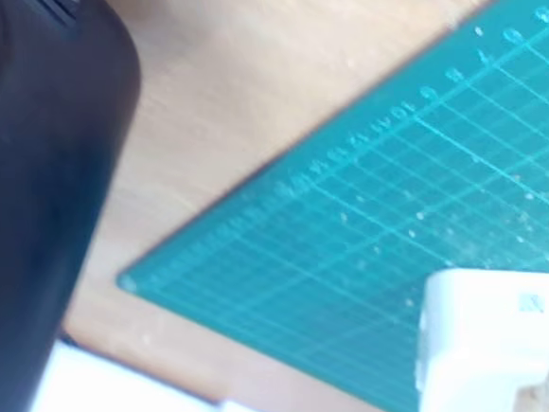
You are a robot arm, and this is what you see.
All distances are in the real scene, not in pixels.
measured distance the spot at (501, 175) to the spot at (332, 294) ... 6.2 inches
real distance the spot at (264, 354) to the spot at (400, 9) ... 14.4 inches
the spot at (136, 164) z distance from camera ... 16.1 inches
lens-to-spot at (332, 294) distance ... 19.5 inches
